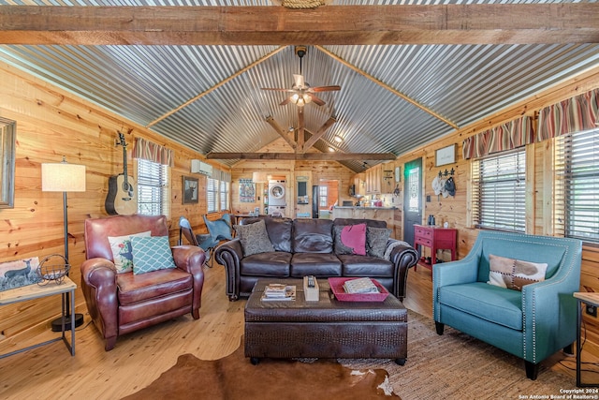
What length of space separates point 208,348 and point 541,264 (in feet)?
9.25

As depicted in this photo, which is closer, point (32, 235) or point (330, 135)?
point (32, 235)

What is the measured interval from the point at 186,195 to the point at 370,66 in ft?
14.1

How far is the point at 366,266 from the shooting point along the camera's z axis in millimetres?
3068

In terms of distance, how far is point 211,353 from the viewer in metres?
2.01

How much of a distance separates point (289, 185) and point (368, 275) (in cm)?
615

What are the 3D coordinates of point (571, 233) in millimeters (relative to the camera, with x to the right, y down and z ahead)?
(2545, 315, 2385)

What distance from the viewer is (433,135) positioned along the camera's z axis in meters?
4.50

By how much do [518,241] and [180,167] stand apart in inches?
215

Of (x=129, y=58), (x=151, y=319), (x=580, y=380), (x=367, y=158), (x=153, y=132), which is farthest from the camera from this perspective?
(x=367, y=158)

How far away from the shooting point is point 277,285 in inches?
87.7

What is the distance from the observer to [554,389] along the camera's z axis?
164 cm

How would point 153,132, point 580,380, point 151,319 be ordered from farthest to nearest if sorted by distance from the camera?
point 153,132 > point 151,319 > point 580,380

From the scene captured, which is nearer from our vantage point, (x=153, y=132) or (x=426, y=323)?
(x=426, y=323)

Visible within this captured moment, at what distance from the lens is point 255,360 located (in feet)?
6.09

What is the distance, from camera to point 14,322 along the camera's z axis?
218 cm

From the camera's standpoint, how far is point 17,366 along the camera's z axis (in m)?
1.87

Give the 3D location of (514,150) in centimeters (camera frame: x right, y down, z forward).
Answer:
(257, -59, 305)

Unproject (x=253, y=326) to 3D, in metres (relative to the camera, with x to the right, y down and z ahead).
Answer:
(-0.33, 0.91, 1.84)

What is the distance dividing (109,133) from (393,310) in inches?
151

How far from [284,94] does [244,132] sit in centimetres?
174

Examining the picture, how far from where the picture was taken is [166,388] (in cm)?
163

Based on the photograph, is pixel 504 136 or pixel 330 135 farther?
pixel 330 135
